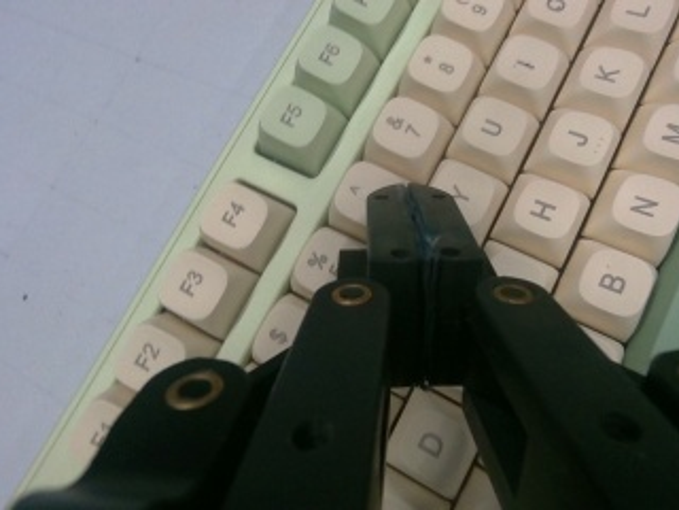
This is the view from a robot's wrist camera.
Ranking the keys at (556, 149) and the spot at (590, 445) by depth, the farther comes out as the keys at (556, 149).
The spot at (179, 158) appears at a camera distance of 0.173 m.
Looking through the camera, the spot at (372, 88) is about 0.121 m away.
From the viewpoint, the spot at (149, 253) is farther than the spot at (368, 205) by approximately 0.065 m.
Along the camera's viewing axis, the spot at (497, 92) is 0.109 m out.
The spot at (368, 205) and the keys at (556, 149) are 0.046 m apart.
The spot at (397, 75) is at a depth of 0.119 m.
